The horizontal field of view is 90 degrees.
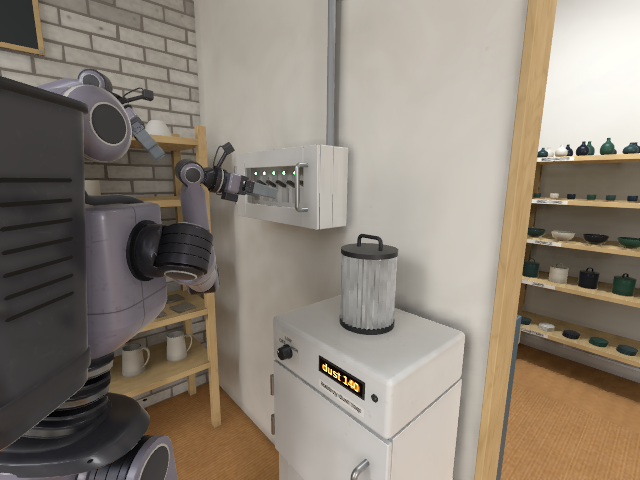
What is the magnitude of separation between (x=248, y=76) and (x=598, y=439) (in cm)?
257.9

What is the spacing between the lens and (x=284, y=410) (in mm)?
896

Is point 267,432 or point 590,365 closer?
point 267,432

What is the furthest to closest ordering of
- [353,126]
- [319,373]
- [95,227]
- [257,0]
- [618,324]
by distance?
[618,324]
[257,0]
[353,126]
[319,373]
[95,227]

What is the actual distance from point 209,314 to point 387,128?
4.171ft

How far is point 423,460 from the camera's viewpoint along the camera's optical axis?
73.6 cm

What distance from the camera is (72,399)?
1.855 ft

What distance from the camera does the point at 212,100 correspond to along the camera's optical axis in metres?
1.748

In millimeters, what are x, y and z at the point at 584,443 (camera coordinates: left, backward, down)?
(-1395, -1691, 1073)

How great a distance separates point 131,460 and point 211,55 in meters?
1.787

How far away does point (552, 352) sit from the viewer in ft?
8.449

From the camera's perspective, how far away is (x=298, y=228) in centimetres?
130.3

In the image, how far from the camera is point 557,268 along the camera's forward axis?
2235 mm

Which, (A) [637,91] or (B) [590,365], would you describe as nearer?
(A) [637,91]

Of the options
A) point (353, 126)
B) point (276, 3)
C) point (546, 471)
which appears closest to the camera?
point (353, 126)

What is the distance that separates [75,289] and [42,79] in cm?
150.6

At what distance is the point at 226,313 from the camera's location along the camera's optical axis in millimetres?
1927

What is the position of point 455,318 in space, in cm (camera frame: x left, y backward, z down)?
(-35.6, -84.3, 20.6)

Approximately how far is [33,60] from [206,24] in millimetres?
800

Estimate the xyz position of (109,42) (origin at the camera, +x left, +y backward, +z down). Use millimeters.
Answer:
(1025, -1561, -962)

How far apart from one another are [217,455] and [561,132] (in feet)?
10.084

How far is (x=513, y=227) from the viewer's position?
0.717 metres

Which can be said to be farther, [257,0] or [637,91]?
[637,91]
